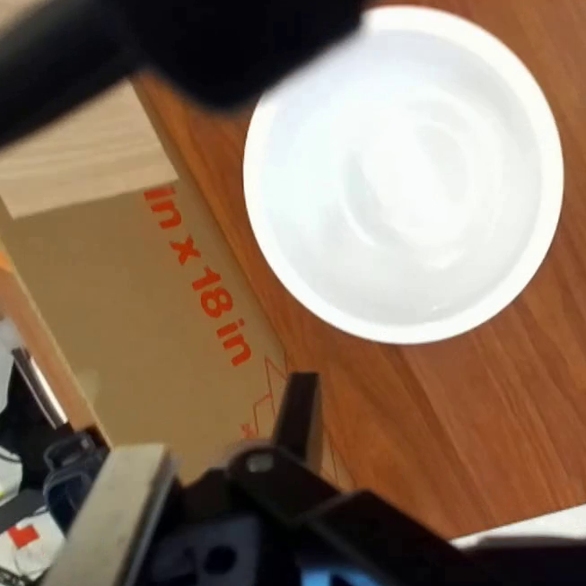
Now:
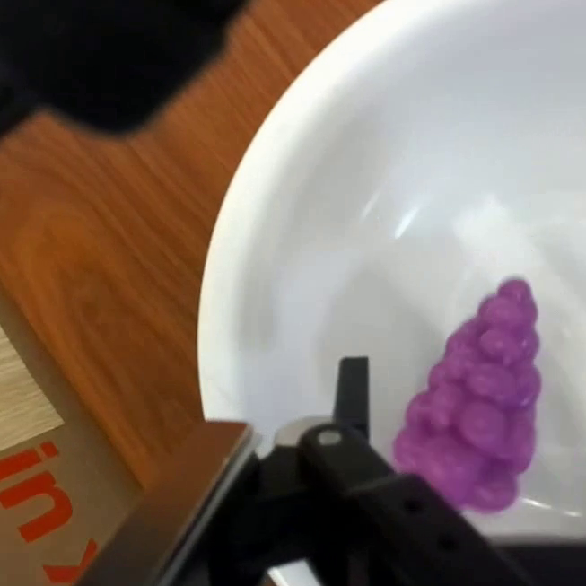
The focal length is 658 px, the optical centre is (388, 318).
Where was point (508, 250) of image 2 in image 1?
[411, 131]
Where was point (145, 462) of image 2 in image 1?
[223, 207]
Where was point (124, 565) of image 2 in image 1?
on the gripper
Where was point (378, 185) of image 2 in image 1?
[349, 87]
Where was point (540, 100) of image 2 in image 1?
[428, 61]
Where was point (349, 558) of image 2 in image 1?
on the gripper
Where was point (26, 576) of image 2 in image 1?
[166, 248]
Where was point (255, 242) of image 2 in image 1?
[283, 111]
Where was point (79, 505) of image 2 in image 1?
[190, 222]
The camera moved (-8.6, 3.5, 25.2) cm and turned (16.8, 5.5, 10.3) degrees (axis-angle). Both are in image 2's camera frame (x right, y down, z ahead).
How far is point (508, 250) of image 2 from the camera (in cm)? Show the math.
Same point in image 1: (411, 131)
Lens distortion: small
Without the rotation = (411, 131) rotated by (-16.8, -5.5, -10.3) degrees = (332, 332)
Disparity in x = 332 − 508 = -176 px
Pixels from centre = 332 − 388 = -56 px
Depth = (focal length × move right − pixels from centre × move ahead) ÷ disparity = (658 × (-8.6) − (-56) × 25.2) ÷ (-176) = (-5658.8 − (-1411.2)) ÷ (-176) = -4247.6 ÷ (-176) = 24.1 cm
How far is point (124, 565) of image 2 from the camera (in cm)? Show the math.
Same point in image 1: it moves with the camera, so can't triangulate
Depth by eye ≈ 8.8 cm
